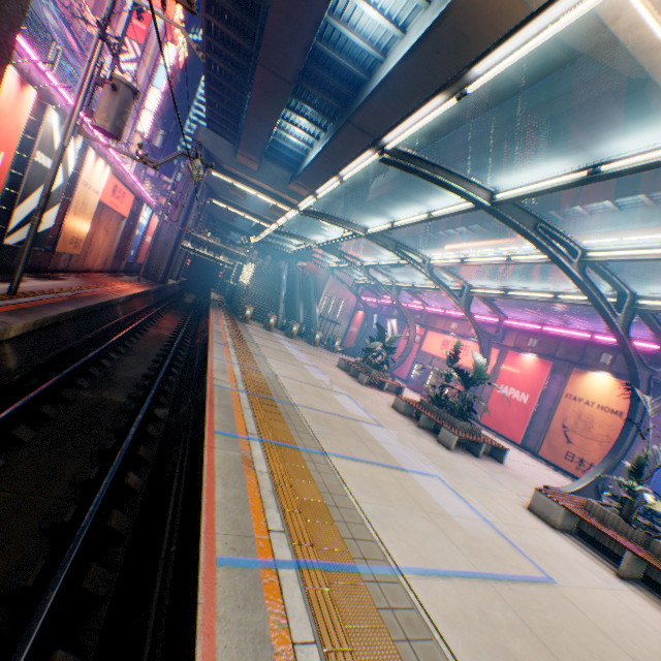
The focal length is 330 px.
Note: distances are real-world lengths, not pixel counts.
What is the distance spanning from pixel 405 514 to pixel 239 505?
9.84 ft

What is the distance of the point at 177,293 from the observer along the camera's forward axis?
43.2 meters

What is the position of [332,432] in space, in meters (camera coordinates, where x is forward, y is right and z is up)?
(8.55, 0.04, -2.63)

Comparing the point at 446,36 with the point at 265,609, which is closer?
the point at 265,609

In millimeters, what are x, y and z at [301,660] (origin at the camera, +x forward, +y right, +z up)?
(2777, -247, -2773)

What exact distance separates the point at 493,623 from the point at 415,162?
26.2 ft

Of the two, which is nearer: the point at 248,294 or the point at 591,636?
the point at 591,636

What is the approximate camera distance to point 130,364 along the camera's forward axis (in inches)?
457

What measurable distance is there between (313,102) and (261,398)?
20.6 metres

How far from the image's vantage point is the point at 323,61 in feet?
58.2

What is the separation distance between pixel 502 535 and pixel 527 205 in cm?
2092

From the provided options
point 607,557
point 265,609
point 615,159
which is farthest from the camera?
point 607,557

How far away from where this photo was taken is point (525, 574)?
5.32 metres

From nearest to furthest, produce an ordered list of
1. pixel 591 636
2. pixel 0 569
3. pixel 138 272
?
1. pixel 0 569
2. pixel 591 636
3. pixel 138 272

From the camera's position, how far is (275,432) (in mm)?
7242

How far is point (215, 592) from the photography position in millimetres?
3102

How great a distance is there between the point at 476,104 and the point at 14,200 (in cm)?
2039

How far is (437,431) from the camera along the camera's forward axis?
42.3 ft

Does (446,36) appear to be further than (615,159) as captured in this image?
Yes

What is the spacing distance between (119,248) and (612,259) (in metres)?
27.5

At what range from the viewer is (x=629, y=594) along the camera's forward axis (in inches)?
236

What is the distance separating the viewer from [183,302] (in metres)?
35.2

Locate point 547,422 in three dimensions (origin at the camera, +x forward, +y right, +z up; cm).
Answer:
(1542, 1014, -431)
